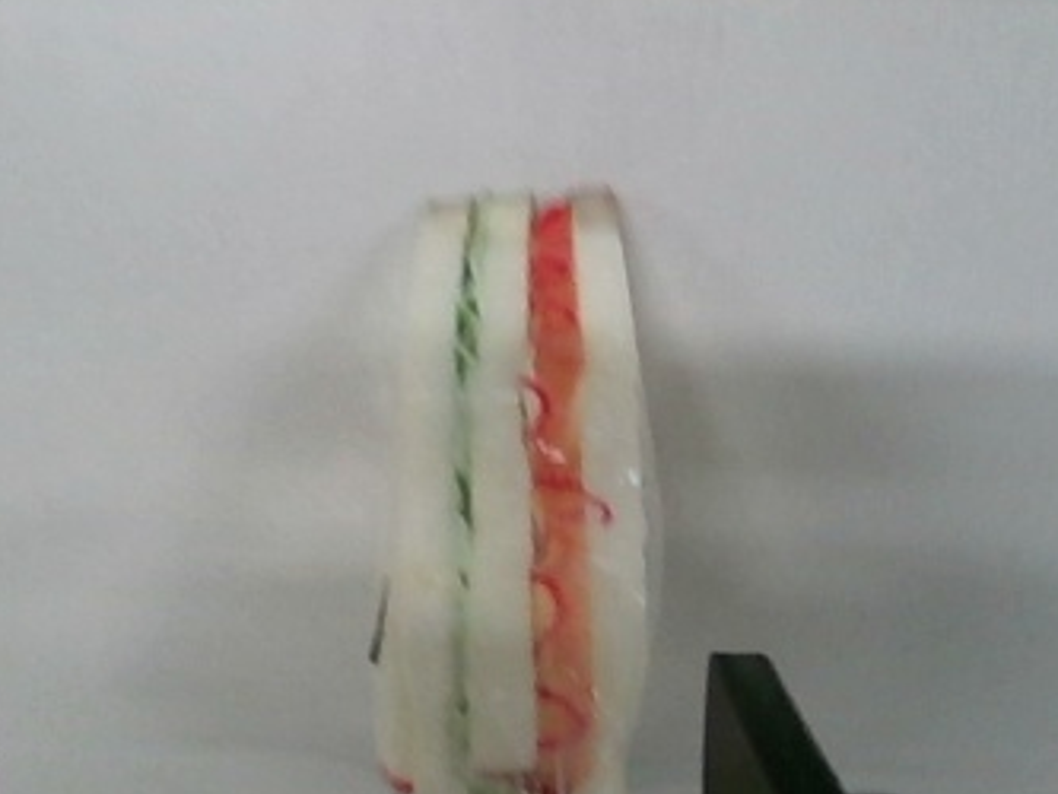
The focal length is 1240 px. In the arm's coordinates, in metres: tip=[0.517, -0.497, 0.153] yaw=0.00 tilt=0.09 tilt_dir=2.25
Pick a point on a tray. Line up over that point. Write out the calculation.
Tray: pixel (986, 211)
Going straight down, the gripper lands at: (402, 515)
Offset right in the image ≈ 0.135 m
Offset up in the image ≈ 0.053 m
Image right, in the arm's axes = (cos(yaw), sin(yaw)) = (cos(0.00), sin(0.00)) = (1.000, 0.000)
Image up, in the arm's axes = (-sin(yaw), cos(yaw)) = (0.000, 1.000)
Move = offset right * image right + offset up * image up = 0.135 * (1.000, 0.000) + 0.053 * (0.000, 1.000) = (0.135, 0.053) m
Goal = tip + move = (0.517, -0.497) + (0.135, 0.053) = (0.652, -0.444) m
Distance to move = sqrt(0.135^2 + 0.053^2) = 0.145 m
Lined up to begin with (within 0.02 m)? 0.145 >= 0.02, so no
